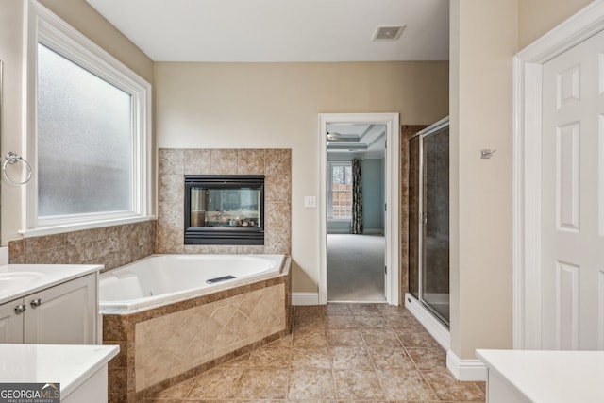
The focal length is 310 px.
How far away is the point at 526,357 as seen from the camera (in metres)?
0.77

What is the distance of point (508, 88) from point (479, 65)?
9.0 inches

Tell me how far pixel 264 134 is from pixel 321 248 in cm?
136

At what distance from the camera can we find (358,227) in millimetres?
9188

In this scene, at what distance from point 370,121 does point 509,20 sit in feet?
4.85

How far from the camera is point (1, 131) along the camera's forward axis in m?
1.64

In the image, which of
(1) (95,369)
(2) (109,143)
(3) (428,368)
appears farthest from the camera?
(2) (109,143)

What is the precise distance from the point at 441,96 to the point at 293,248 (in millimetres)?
2271

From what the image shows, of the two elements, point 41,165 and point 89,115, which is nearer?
point 41,165

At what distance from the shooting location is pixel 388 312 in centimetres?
308

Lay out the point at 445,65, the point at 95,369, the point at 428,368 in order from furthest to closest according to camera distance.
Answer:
the point at 445,65 > the point at 428,368 > the point at 95,369

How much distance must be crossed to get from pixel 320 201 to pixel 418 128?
130cm

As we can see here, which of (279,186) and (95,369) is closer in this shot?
(95,369)

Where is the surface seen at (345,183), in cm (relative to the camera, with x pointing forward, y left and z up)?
(949, -136, 56)

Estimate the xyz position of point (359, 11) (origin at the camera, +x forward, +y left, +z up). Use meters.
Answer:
(2.38, -0.44, 1.47)

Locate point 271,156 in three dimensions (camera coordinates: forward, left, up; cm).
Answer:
(327, 33, 48)

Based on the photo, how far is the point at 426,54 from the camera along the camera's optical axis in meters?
3.08

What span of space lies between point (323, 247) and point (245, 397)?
5.67ft

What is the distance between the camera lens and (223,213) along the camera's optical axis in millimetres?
3391

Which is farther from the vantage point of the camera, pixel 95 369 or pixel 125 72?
pixel 125 72

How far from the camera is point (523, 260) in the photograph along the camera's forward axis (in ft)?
6.23

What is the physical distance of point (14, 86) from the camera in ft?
5.57

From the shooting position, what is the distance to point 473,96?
1.95 meters
